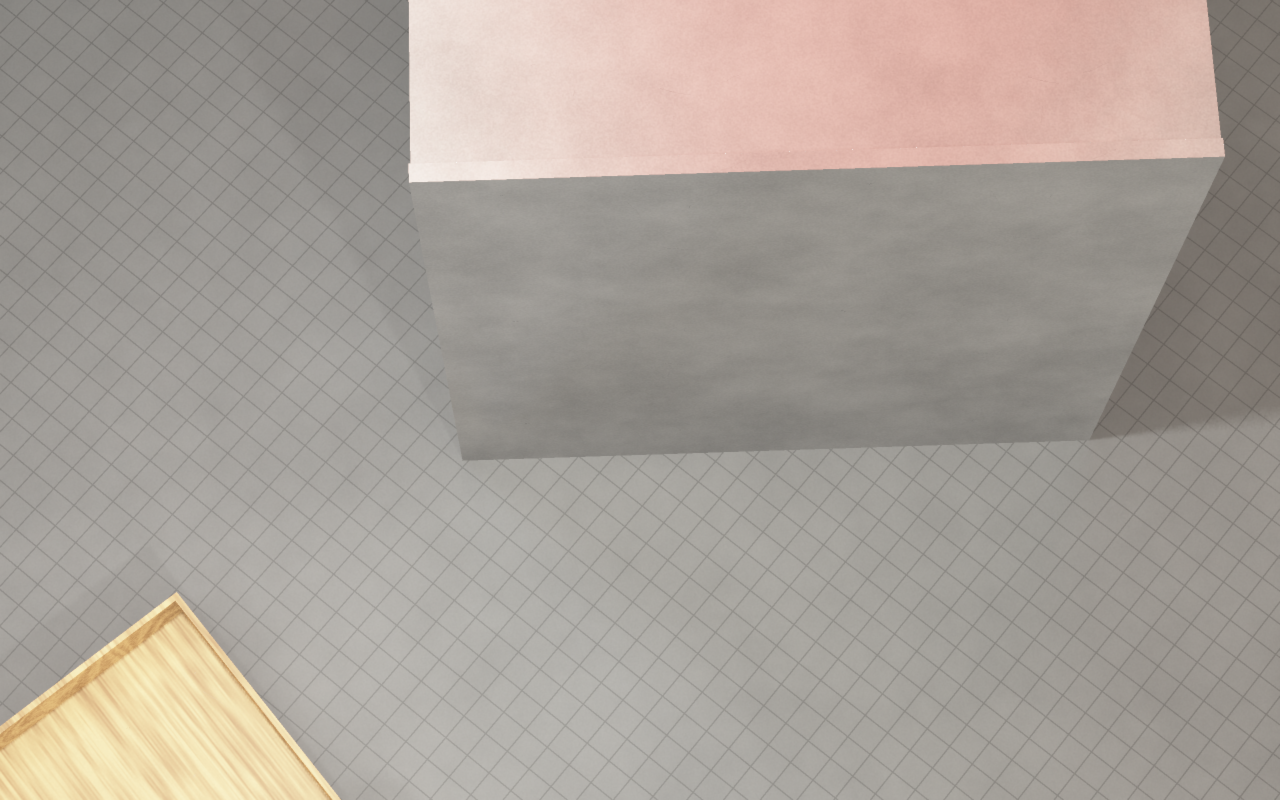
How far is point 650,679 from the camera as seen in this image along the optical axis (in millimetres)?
1151

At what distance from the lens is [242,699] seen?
1.145 m

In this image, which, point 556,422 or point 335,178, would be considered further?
point 335,178

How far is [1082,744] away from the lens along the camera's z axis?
3.749 ft

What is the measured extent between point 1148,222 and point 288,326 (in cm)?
39.3

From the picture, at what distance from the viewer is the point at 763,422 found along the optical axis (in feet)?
3.759

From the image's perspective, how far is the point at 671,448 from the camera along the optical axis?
46.20 inches

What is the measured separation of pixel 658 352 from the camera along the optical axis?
106.3 cm

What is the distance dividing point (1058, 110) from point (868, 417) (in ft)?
0.833

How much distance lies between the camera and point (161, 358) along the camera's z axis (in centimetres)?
119.3

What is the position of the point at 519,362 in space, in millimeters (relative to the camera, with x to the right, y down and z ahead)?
(-44, -14, 1068)

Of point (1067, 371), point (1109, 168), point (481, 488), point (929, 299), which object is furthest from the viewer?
point (481, 488)

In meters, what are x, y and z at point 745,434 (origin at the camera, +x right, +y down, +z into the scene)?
(0.042, 0.014, 1.159)

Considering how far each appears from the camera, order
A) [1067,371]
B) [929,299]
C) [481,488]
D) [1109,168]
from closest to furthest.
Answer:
1. [1109,168]
2. [929,299]
3. [1067,371]
4. [481,488]

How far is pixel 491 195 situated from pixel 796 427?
0.886 feet

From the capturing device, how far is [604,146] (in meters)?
0.909

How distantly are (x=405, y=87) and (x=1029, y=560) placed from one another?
32.7 cm

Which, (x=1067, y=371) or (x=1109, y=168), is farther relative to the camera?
(x=1067, y=371)

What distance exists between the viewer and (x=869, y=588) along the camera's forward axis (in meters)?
1.163

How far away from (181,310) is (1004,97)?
420 millimetres

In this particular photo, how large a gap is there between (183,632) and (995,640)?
32.1 cm

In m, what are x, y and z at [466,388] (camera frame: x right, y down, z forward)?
(-0.065, -0.004, 1.094)
